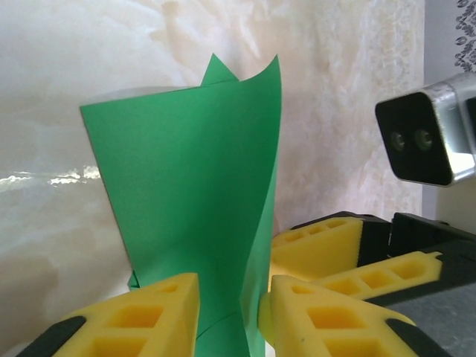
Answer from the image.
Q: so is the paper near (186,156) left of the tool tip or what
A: yes
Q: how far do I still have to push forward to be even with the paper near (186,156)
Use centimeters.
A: Estimated 3.8 cm.
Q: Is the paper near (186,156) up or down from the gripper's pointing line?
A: The gripper should go up.
